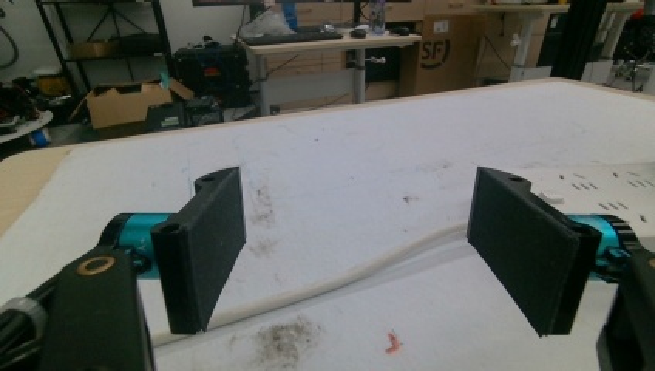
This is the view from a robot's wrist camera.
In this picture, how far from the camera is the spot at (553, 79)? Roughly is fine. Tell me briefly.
25 inches from the camera.
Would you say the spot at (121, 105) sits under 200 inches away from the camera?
Yep.
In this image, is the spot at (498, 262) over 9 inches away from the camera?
Nope.
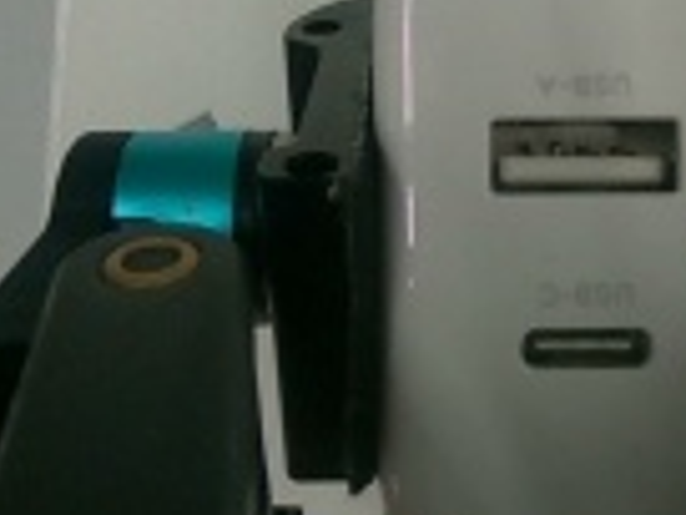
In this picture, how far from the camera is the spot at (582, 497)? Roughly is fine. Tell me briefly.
4 inches from the camera.
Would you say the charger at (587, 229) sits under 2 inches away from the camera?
Nope.
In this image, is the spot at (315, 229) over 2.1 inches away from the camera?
Yep.
